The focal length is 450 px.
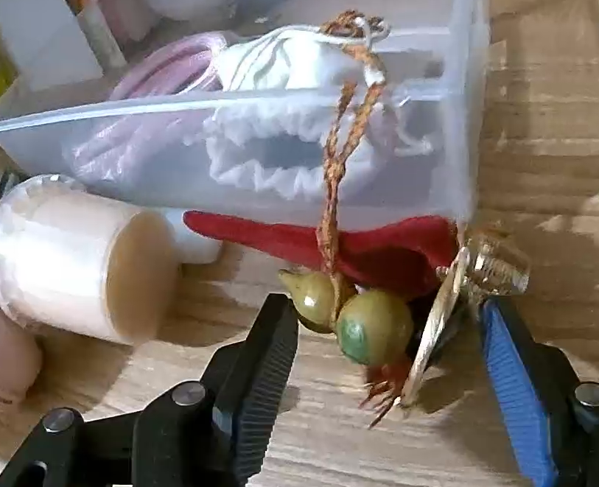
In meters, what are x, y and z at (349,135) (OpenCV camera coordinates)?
(0.012, -0.026, 0.110)

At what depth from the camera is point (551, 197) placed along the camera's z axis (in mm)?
158

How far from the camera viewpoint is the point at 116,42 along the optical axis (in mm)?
287

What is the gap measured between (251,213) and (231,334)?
5.1 centimetres

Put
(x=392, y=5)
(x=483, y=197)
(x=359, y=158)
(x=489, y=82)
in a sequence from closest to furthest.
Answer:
(x=359, y=158), (x=483, y=197), (x=489, y=82), (x=392, y=5)

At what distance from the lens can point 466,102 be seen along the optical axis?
10.5 centimetres

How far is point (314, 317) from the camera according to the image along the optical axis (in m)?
0.11

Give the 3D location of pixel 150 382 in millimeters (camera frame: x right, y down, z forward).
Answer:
(-62, 57, 173)

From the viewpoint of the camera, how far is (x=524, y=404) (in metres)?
0.07

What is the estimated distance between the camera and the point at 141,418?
0.07m

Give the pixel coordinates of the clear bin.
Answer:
[245, 118]

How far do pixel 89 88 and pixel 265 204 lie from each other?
0.18 meters

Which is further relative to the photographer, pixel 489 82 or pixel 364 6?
pixel 364 6

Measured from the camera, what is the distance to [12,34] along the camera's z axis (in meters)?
0.34

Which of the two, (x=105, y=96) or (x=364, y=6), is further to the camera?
(x=105, y=96)

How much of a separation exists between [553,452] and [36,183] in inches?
7.74

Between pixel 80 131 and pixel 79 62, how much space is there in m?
0.13

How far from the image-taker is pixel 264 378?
89 millimetres

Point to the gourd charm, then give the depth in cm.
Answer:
[364,326], 9.7 cm
